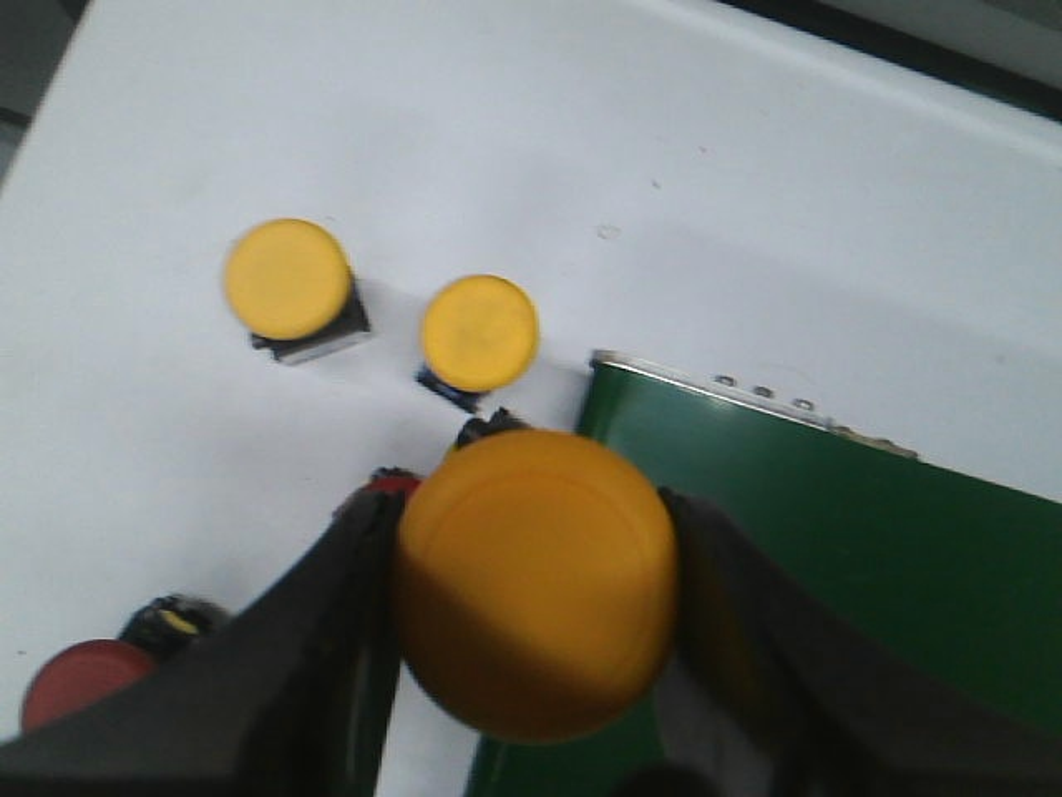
1. To centre the red button @ (x=97, y=668) by trimming the frame, which side should I trim, right or left?
right
2. If the photo were cut along a vertical line running between the yellow button @ (x=289, y=274) and the red button @ (x=97, y=668), which piece would hold the red button @ (x=97, y=668), the left or right one?
left
3. Does the yellow button @ (x=289, y=274) fall inside the left half of the frame?
yes
